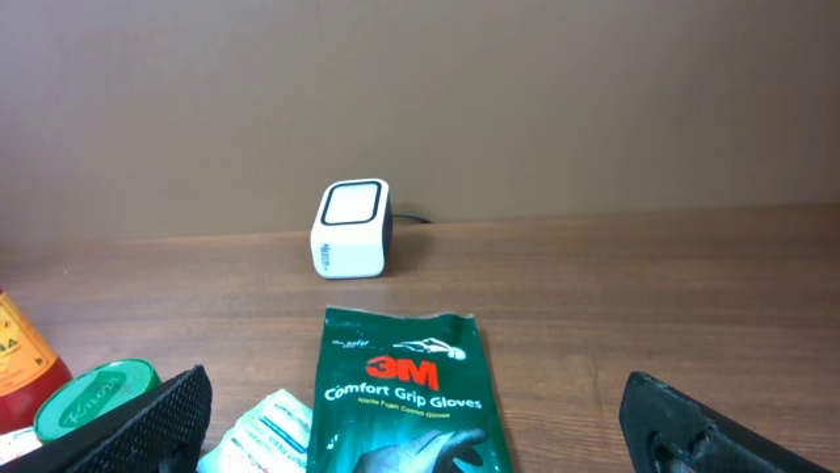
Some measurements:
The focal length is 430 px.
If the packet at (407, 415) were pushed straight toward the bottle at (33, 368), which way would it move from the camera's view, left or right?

Left.

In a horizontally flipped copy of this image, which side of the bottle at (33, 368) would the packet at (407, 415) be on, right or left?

Left.

